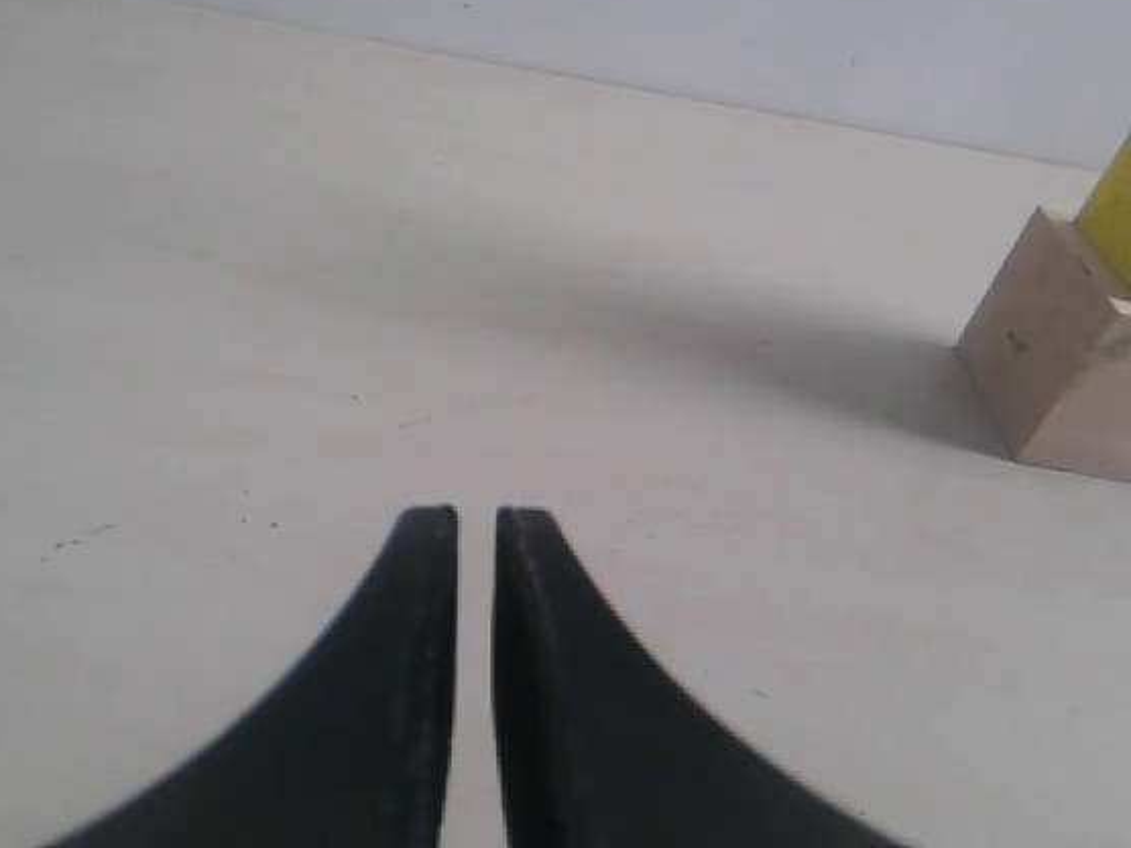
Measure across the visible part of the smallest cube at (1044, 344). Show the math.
Physical size ~ 10.5 cm
Edge pixels: (1044, 212), (1044, 464)
Size in pixels = 464 - 212 = 252 px
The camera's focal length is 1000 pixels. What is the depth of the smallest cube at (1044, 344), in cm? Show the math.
Distance from the camera = focal length * physical size / size in pixels = 1000 * 10.5 / 252 = 41.7 cm
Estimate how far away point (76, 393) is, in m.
0.360
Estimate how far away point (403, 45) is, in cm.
65.7
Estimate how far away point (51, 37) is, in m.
0.582
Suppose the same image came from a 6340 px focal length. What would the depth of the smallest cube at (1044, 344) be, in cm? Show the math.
Distance from the camera = focal length * physical size / size in pixels = 6340 * 10.5 / 252 = 264.2 cm
